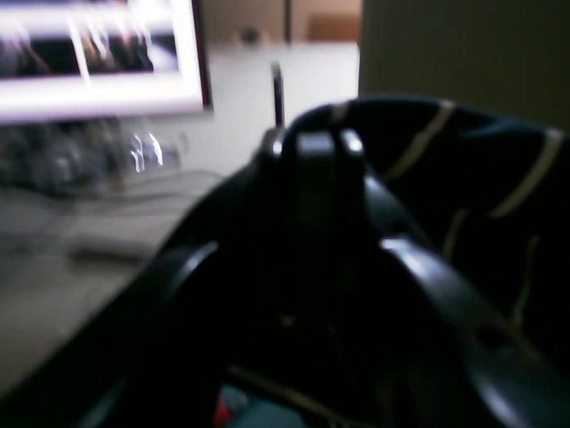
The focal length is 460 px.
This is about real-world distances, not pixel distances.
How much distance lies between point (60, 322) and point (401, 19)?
59.5 cm

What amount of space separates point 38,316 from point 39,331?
27 mm

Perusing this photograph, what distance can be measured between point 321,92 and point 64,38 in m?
0.695

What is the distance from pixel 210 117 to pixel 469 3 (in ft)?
1.956

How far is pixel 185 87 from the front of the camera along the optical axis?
0.588m

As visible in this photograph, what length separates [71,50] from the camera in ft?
1.813

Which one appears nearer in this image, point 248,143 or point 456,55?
point 456,55

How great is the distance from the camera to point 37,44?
546 mm

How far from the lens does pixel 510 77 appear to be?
0.655 metres

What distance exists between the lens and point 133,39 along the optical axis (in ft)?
1.822

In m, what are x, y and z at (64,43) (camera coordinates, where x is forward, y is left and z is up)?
(0.548, 0.261, 0.203)

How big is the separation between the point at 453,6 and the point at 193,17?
35.4 centimetres

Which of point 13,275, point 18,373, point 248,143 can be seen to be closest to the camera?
point 18,373

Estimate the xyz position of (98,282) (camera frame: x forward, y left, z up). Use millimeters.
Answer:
(611, 242, -88)

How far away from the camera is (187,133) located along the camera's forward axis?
96.3 centimetres

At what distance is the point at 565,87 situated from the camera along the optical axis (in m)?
0.656

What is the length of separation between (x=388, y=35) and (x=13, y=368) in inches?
24.64

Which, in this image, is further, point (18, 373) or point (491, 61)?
point (491, 61)

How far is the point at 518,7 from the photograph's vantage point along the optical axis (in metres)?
0.605

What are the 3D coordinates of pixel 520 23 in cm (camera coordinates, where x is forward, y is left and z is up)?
(61.6, -33.1, 26.8)

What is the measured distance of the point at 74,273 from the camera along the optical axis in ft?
2.057

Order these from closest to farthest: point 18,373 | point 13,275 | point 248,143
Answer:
point 18,373 < point 13,275 < point 248,143

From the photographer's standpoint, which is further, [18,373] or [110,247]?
[110,247]
